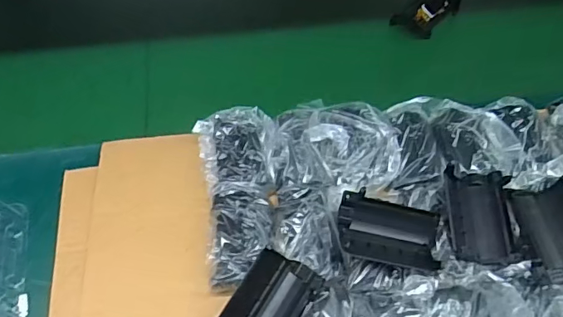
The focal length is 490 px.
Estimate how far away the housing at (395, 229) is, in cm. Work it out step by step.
Opposite edges: (337, 216), (435, 242)
Actual span ~ 7.1 cm
Span in the image = sqrt((435 - 337)**2 + (242 - 216)**2) = 101 px
Distance from the camera = focal length * actual span / span in the image = 490 * 7.1 / 101 = 34.4 cm
